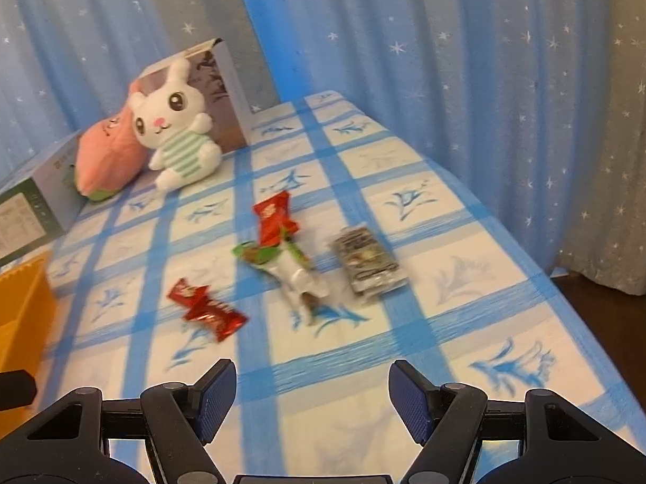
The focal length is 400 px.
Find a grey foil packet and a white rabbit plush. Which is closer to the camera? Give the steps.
Grey foil packet: at (367, 263), depth ≈ 32.1 cm
White rabbit plush: at (173, 135), depth ≈ 53.3 cm
Compare the depths: 32.1 < 53.3
Answer: grey foil packet
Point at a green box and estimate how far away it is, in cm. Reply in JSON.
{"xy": [23, 214], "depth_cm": 56.6}
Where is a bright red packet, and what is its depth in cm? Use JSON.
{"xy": [276, 218], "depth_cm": 40.5}
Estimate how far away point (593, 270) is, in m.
1.069
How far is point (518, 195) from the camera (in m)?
0.922
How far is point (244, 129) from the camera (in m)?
0.634
